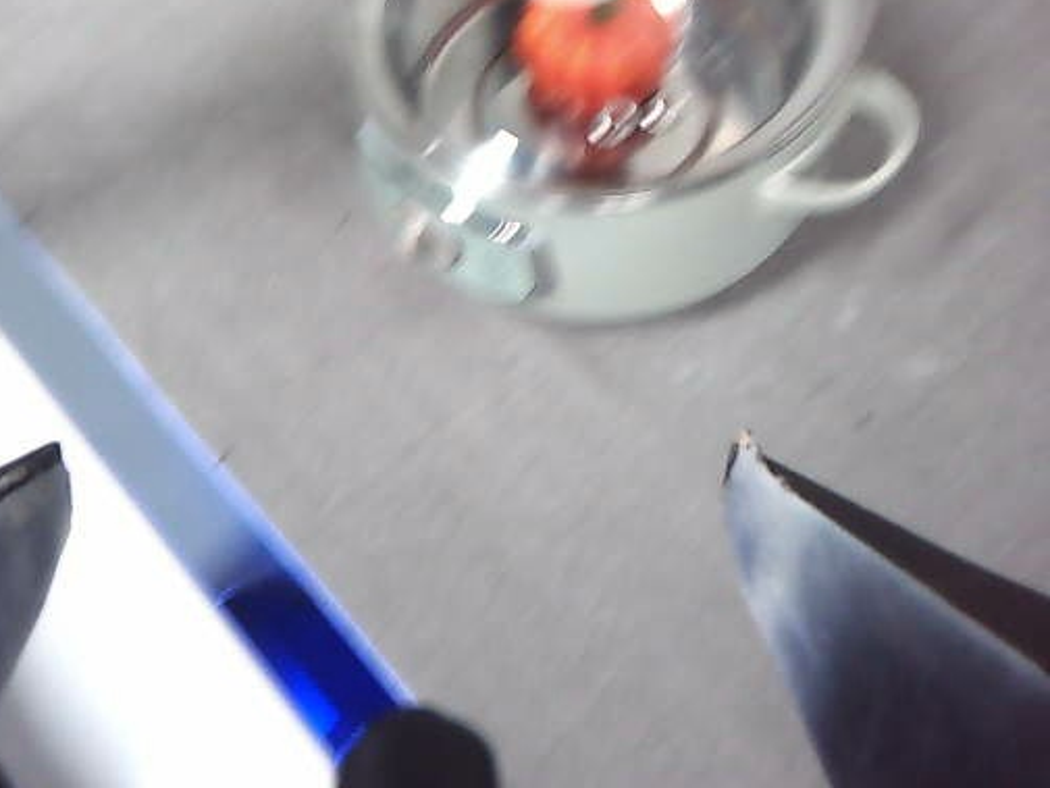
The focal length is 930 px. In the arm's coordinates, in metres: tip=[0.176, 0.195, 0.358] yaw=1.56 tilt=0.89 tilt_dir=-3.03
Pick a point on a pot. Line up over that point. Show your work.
Pot: at (655, 258)
Going straight down, the gripper lands at: (497, 706)
Error right in the picture ≈ 0.083 m
Error up in the picture ≈ 0.177 m
Picture right, in the arm's axes = (cos(yaw), sin(yaw)) = (cos(1.56), sin(1.56)) = (0.011, 1.000)
Picture up, in the arm's axes = (-sin(yaw), cos(yaw)) = (-1.000, 0.011)
Move = error right × picture right + error up × picture up = 0.083 × (0.011, 1.000) + 0.177 × (-1.000, 0.011) = (-0.176, 0.085) m
Target = tip + move = (0.176, 0.195) + (-0.176, 0.085) = (0.000, 0.280) m
Distance to move = √((-0.176)² + 0.085²) = 0.195 m
Lined up already (within 0.02 m)? 0.195 ≥ 0.02, so no
